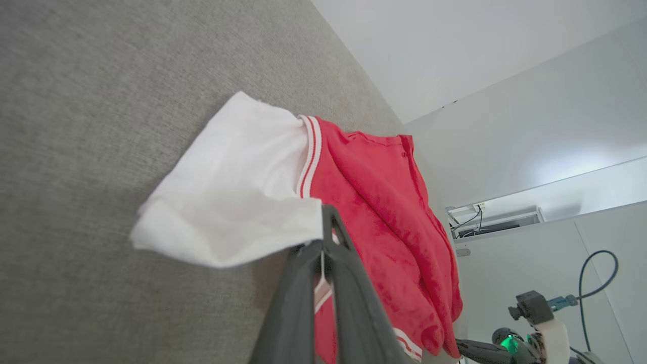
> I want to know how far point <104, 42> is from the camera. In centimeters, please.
approx. 11.4 centimeters
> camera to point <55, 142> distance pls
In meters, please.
approx. 0.094 meters
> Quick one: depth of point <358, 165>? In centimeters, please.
approx. 23.5 centimeters
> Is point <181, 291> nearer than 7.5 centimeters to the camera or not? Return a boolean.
false
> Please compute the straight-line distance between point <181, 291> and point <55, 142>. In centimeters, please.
approx. 8.2 centimeters
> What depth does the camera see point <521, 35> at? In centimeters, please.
approx. 55.6 centimeters
